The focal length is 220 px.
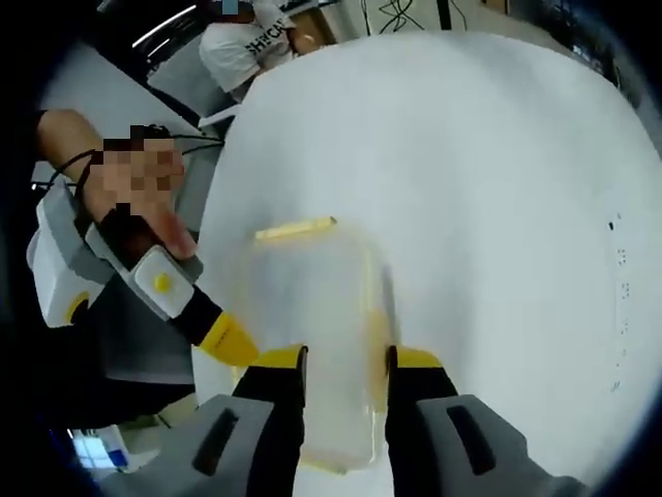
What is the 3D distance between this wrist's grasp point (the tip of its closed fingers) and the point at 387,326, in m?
0.059

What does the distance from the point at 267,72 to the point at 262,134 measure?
284 millimetres

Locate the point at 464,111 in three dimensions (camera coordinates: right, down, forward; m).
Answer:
(0.157, -0.175, 0.197)

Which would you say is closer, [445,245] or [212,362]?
[445,245]

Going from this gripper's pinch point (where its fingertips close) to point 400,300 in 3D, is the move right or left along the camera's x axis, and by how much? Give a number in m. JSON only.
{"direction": "right", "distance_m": 0.042}

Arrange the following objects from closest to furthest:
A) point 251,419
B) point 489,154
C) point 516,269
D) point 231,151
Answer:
point 251,419 < point 516,269 < point 489,154 < point 231,151

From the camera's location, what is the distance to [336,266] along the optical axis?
207mm

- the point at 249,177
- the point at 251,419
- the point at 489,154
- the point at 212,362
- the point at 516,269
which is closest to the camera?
the point at 251,419

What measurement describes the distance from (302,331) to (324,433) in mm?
115

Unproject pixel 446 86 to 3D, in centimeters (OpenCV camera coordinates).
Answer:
(15.1, -23.2, 21.4)

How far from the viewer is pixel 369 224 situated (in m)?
0.206

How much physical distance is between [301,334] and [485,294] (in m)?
0.175

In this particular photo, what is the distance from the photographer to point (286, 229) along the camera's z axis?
0.768ft

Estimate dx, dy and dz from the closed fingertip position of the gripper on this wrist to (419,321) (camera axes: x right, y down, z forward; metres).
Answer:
(0.057, 0.003, 0.042)

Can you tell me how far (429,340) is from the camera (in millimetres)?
162

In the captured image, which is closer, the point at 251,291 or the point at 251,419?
the point at 251,419

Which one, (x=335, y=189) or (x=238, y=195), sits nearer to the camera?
(x=335, y=189)

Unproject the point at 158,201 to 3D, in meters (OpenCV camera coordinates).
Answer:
(-0.093, -0.026, 0.083)

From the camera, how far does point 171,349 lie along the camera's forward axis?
25.0cm

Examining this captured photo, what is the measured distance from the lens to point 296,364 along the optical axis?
3.41 inches

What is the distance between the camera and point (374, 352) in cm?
17.5

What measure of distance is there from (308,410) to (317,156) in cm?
28.6

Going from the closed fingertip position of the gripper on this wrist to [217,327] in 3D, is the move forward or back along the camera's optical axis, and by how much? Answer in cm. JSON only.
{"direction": "back", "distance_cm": 2.9}

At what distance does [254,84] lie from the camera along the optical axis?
39.6 cm

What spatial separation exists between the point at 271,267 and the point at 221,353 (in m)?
0.141

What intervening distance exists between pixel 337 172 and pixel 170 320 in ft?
0.692

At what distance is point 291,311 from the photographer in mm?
212
